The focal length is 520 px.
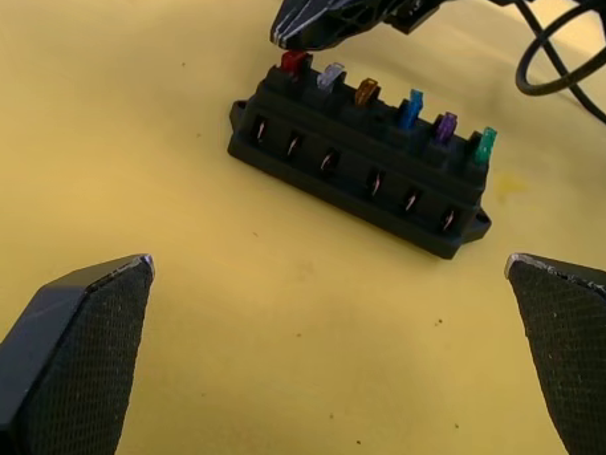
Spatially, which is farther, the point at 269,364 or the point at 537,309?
the point at 269,364

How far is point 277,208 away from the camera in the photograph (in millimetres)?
200

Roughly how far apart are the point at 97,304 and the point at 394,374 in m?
0.113

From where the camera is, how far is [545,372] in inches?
3.59

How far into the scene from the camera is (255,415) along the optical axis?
0.141 meters

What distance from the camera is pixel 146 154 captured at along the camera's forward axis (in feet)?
0.647

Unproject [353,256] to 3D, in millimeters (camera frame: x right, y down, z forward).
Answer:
(18, 11, 195)

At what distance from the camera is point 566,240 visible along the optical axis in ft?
0.795

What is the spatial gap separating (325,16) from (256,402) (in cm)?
14.3

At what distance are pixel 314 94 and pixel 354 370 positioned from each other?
0.317ft

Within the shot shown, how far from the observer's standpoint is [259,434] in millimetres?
139

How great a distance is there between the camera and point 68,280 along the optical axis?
78 millimetres

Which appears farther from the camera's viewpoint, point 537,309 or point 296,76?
point 296,76

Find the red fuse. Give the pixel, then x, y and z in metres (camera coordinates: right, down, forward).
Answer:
[296, 63], at (-0.003, -0.061, 0.192)

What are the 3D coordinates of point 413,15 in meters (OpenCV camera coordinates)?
(0.050, -0.097, 0.239)

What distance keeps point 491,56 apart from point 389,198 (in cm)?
21.1

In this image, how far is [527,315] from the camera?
3.86 inches
